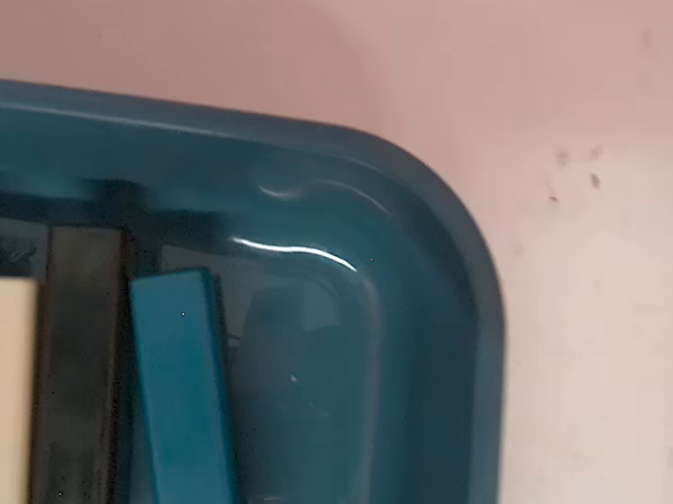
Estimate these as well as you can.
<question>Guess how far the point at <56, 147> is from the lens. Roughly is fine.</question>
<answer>roughly 19 centimetres</answer>
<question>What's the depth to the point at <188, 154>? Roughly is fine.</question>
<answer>roughly 19 centimetres</answer>
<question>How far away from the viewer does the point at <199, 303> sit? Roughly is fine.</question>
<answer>roughly 21 centimetres</answer>
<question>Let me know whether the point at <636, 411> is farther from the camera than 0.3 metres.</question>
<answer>no</answer>
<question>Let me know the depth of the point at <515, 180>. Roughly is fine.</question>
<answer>roughly 25 centimetres</answer>
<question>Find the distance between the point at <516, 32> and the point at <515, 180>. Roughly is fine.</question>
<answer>roughly 5 centimetres</answer>
